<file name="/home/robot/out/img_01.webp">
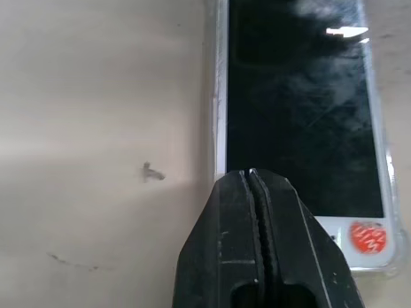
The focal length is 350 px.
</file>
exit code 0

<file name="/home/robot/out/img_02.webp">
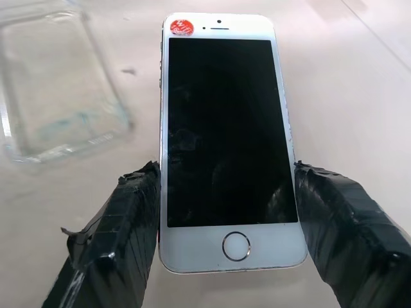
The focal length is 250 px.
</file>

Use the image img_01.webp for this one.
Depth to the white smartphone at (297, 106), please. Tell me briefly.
Roughly 11.9 cm.
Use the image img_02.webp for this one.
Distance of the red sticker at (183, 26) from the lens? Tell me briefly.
It's 12.4 cm away.
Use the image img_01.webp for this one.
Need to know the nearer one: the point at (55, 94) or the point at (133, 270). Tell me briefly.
The point at (133, 270) is in front.
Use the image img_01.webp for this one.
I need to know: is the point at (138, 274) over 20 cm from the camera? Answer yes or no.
no
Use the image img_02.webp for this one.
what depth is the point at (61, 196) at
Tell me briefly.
The point at (61, 196) sits about 12.4 cm away.
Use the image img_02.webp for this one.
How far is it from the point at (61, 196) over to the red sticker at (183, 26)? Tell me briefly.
Around 10.3 cm, point to point.
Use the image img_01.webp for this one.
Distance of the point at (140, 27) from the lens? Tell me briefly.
Looks like 14.2 cm.
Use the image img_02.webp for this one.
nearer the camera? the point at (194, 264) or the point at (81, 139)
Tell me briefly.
The point at (194, 264), it seems.
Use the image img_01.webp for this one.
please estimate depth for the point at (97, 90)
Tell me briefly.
About 12.9 cm.
